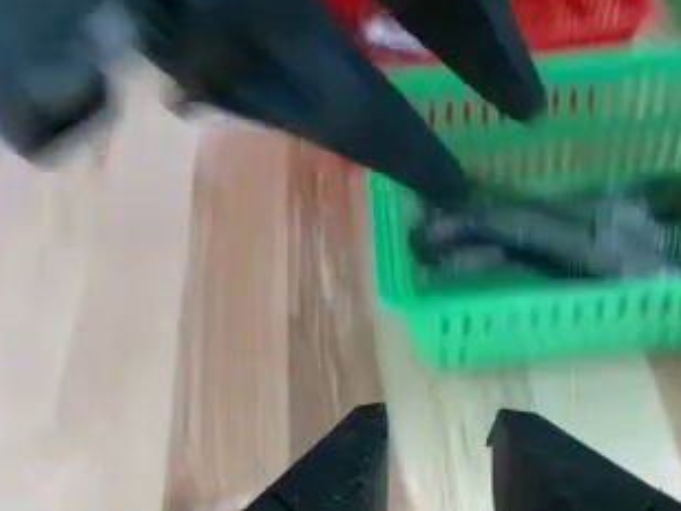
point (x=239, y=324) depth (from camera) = 0.285 m
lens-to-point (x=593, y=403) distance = 0.247 m
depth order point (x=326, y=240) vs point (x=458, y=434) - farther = point (x=326, y=240)
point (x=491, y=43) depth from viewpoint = 0.203 m
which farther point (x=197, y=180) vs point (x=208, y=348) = point (x=197, y=180)
